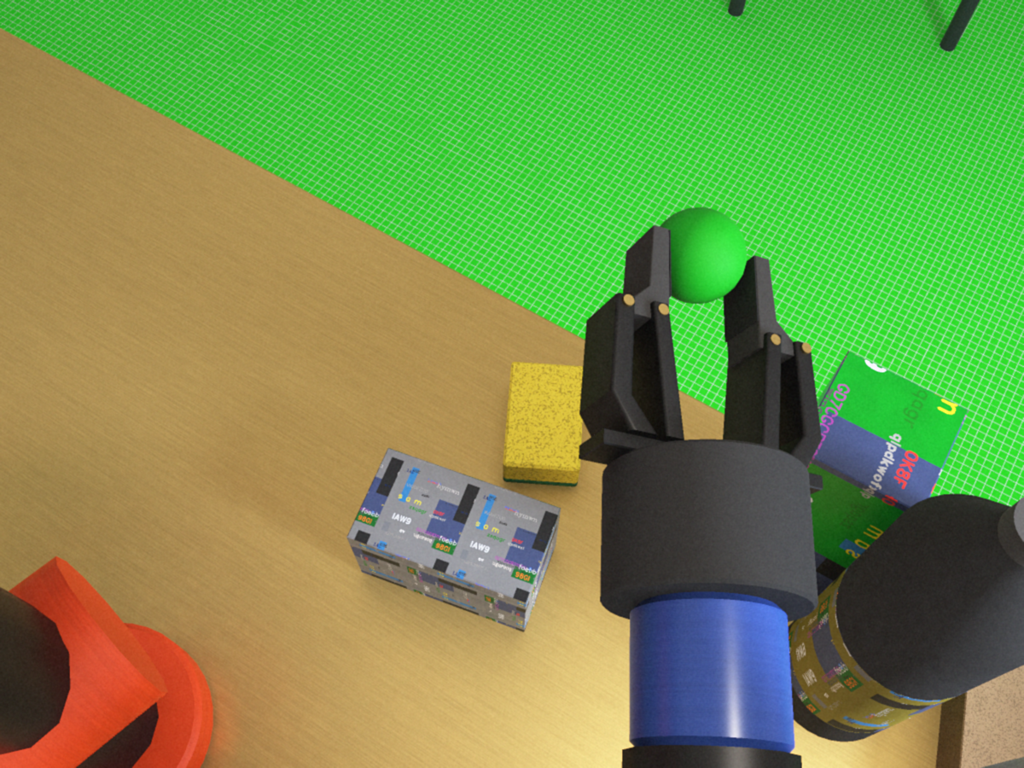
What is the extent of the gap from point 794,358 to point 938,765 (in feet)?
1.334

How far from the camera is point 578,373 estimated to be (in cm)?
76.7

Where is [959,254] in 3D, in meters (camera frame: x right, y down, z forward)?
(0.709, -0.205, 1.606)

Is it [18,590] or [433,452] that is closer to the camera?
[18,590]

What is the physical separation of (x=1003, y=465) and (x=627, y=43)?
3.116 feet

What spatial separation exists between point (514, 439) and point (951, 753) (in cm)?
35.4

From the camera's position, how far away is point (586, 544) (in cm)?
74.1

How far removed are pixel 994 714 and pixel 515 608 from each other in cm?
31.2

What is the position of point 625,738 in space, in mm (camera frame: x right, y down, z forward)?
(76, 237, 679)

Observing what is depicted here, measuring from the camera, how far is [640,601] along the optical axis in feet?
1.168

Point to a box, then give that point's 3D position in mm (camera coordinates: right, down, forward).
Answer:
(873, 458), at (201, 42, 565)

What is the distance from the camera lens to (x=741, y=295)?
16.55 inches

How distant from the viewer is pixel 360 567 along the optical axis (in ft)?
2.355

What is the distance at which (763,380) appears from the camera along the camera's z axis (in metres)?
0.393

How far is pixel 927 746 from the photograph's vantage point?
678 mm

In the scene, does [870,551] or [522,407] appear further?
[522,407]

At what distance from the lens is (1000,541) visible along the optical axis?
43.5cm

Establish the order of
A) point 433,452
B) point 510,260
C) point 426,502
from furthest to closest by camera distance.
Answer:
1. point 510,260
2. point 433,452
3. point 426,502
